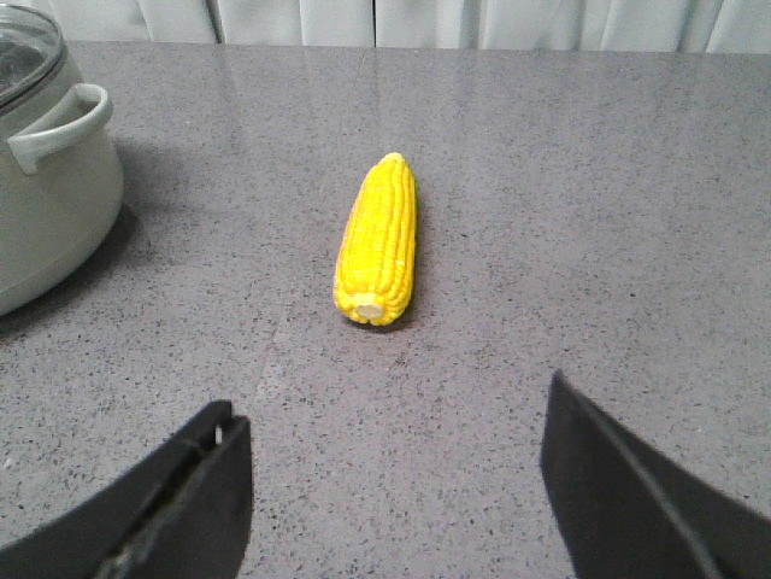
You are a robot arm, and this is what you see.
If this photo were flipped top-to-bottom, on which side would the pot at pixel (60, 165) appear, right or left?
left
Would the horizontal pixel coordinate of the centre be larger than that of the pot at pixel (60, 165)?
yes
